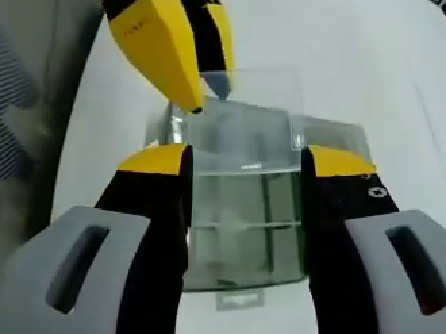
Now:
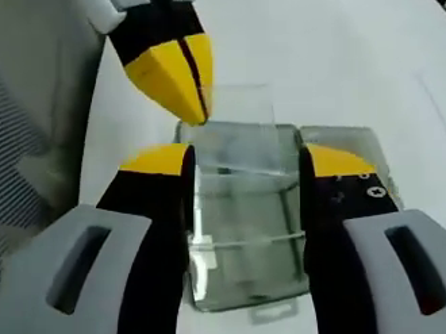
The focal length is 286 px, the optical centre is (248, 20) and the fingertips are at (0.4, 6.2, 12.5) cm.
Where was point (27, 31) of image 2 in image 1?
out of view
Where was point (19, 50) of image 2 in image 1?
[19, 0]
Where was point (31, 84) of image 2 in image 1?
[27, 35]
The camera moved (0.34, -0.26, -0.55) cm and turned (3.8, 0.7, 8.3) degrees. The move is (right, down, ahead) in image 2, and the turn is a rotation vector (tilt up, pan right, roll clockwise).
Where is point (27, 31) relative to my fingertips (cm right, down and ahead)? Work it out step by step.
In image 1: out of view, so can't triangulate
Depth by eye ≈ 19.4 cm
Right of the camera ≈ -19.1 cm
Down from the camera ≈ 1.0 cm
From the fingertips = (right, down, depth) − fingertips = (-19.1, 1.0, 19.4) − (0.4, 6.2, 12.5) = (-19.5, -5.2, 6.9) cm
Between the fingers? no
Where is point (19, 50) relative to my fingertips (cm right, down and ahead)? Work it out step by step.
In image 1: (19, 0)
Lens distortion: too large to triangulate
Depth by eye ≈ 18.3 cm
Right of the camera ≈ -19.2 cm
Down from the camera ≈ 2.6 cm
From the fingertips = (right, down, depth) − fingertips = (-19.2, 2.6, 18.3) − (0.4, 6.2, 12.5) = (-19.6, -3.6, 5.8) cm
Between the fingers? no
